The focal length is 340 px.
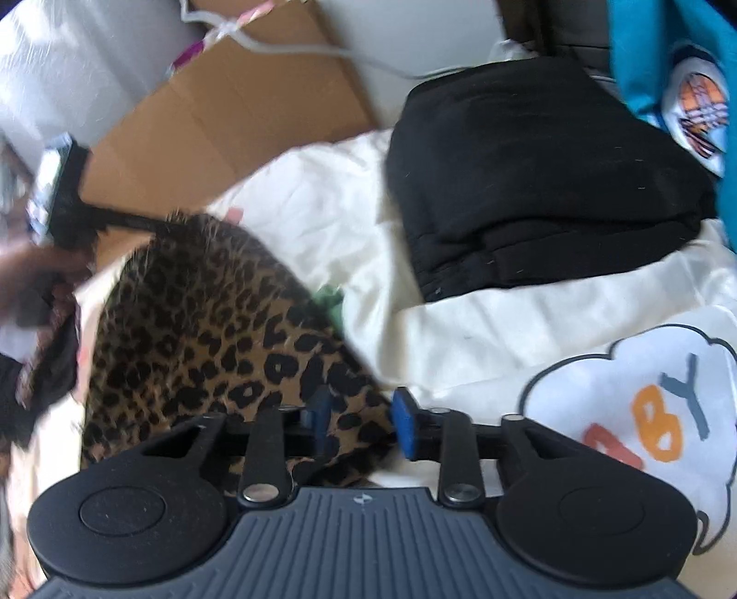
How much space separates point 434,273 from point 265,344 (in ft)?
0.441

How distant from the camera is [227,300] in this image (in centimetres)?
29.3

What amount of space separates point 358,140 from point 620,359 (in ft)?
1.255

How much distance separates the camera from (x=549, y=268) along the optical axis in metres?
0.196

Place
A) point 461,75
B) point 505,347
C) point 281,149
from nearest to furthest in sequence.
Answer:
point 505,347 < point 461,75 < point 281,149

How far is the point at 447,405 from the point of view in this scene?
182 millimetres

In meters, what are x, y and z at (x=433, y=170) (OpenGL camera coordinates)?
(0.056, 0.119, -0.264)

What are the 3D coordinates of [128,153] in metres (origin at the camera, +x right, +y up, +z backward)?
(-0.443, 0.297, -0.471)

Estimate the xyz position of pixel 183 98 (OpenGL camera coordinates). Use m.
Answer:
(-0.278, 0.327, -0.389)

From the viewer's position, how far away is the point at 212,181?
522 millimetres

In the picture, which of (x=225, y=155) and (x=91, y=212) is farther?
(x=225, y=155)

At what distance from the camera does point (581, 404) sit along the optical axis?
0.151 meters

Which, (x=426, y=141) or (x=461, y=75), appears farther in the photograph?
(x=461, y=75)

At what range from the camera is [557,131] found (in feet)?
0.763

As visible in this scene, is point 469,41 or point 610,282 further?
point 469,41

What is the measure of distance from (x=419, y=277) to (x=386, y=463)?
0.432 ft

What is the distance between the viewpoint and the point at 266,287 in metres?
0.272

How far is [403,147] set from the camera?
1.025ft

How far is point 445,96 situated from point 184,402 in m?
0.392

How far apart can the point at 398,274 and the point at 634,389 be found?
175mm

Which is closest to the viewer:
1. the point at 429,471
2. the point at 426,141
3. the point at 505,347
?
the point at 429,471

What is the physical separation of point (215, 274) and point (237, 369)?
0.409 ft

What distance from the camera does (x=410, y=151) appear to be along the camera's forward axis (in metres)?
0.298
